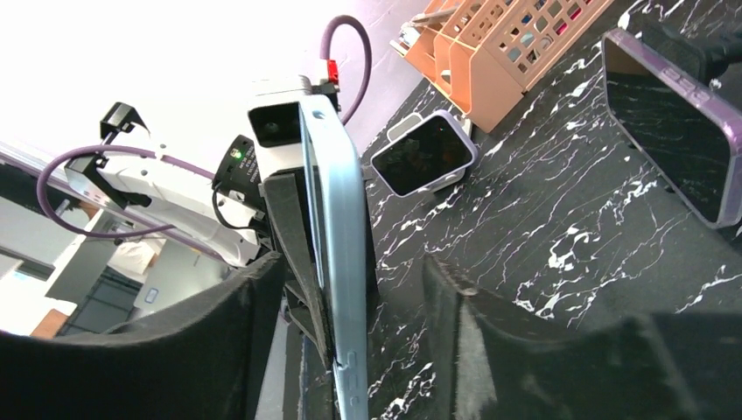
If the arm is centered on the blue phone at 336,192 and needs to be centered on the purple phone at 681,124, does it move right or left in the camera view? Answer: Right.
From the camera's view, does putting your hand on the right side of the blue phone at 336,192 and pushing move the blue phone at 336,192 toward the purple phone at 681,124? Answer: No.
If the picture loses rows of pixels from its bottom, does the purple phone at 681,124 outlast the blue phone at 336,192? Answer: Yes.
